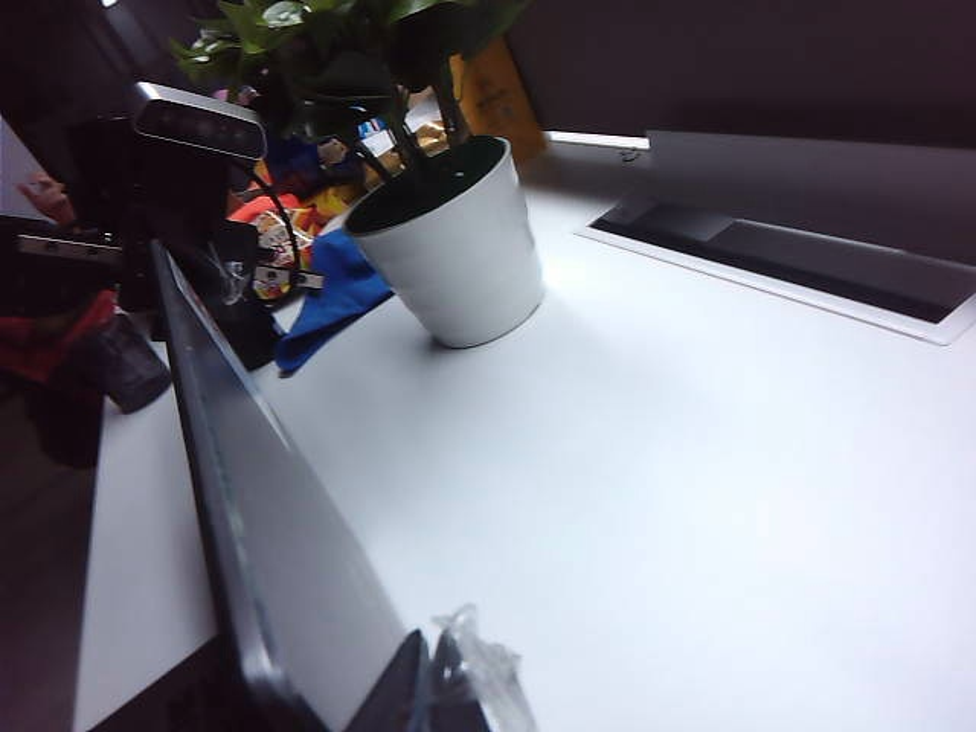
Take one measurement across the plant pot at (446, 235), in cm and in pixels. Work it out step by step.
True size ~ 13.0 cm
Edge pixels: (390, 286), (527, 215)
Size in pixels = sqrt((527 - 390)**2 + (286 - 215)**2) = 154 px
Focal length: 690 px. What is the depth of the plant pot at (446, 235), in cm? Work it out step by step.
Depth = focal length * true size / size in pixels = 690 * 13.0 / 154 = 58.2 cm
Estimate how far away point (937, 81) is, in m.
0.462
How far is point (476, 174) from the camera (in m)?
0.582
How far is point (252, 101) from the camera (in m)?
0.479
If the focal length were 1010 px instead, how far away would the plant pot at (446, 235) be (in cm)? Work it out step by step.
Depth = focal length * true size / size in pixels = 1010 * 13.0 / 154 = 85.3 cm
